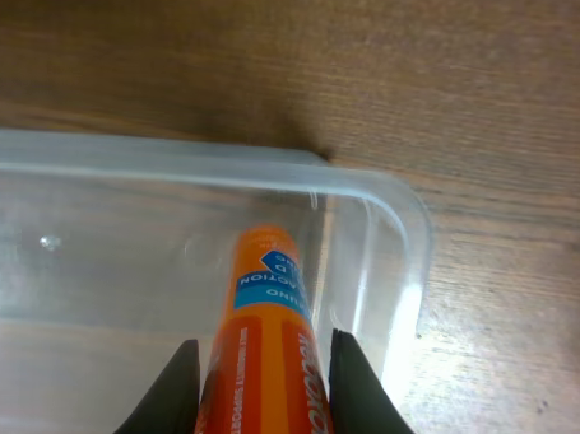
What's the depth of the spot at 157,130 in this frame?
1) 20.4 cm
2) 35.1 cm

1)

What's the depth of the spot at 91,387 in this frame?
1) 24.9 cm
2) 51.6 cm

1)

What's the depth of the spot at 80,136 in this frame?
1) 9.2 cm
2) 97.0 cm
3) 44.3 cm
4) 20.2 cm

4)

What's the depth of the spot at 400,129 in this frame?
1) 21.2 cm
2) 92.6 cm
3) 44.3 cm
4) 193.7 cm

1)

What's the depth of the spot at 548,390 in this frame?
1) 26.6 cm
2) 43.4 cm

1)

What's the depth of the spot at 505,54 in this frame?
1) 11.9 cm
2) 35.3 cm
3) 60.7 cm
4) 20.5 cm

4)

